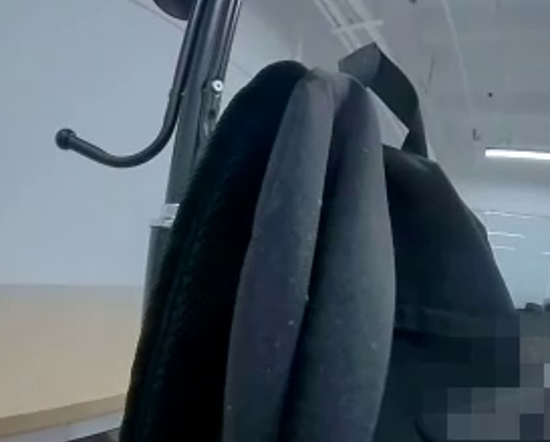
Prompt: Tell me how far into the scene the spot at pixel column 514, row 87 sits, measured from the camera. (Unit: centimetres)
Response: The spot at pixel column 514, row 87 is at a depth of 318 cm.

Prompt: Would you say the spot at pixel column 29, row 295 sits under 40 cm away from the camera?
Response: No.

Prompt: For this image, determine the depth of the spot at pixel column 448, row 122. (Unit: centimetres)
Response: Measured from the camera, the spot at pixel column 448, row 122 is 387 cm away.

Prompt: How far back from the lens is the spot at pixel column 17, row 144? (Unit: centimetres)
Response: Relative to the camera, the spot at pixel column 17, row 144 sits at a depth of 96 cm.

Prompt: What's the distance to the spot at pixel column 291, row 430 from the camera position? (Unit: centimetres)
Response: Relative to the camera, the spot at pixel column 291, row 430 sits at a depth of 7 cm.

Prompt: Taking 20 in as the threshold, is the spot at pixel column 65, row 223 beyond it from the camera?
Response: Yes.

